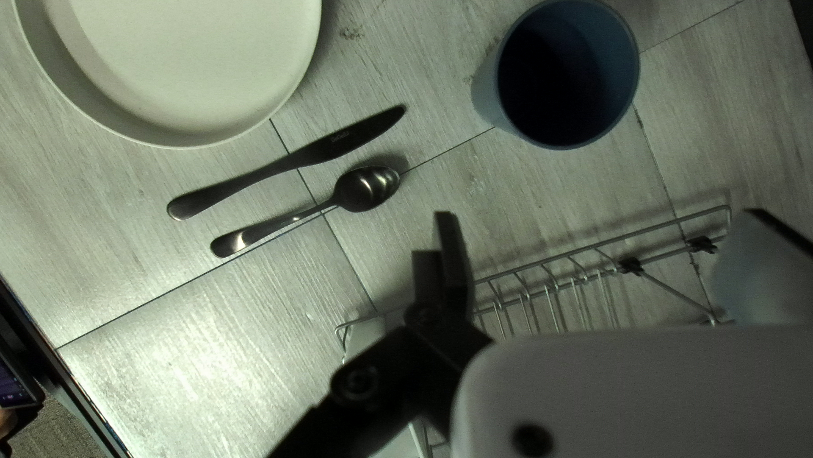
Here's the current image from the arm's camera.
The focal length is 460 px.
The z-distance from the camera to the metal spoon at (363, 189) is 16.5 inches.
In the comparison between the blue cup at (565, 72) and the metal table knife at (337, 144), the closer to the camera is the blue cup.
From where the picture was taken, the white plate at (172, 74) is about 16.0 inches away.
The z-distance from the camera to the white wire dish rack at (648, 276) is 18.1 inches.
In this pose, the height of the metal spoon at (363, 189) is 0.8 inches.
